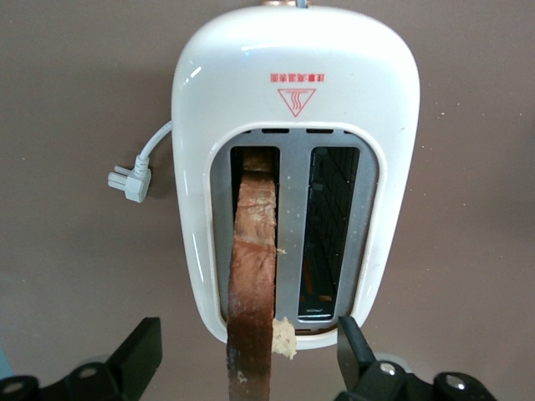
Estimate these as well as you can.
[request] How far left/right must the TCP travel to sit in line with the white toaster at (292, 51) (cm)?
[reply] 2.0 cm right
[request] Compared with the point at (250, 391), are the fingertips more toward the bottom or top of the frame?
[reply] top
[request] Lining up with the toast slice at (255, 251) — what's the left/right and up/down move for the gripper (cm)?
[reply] 0.4 cm right, 4.5 cm up
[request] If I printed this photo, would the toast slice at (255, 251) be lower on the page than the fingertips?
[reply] no
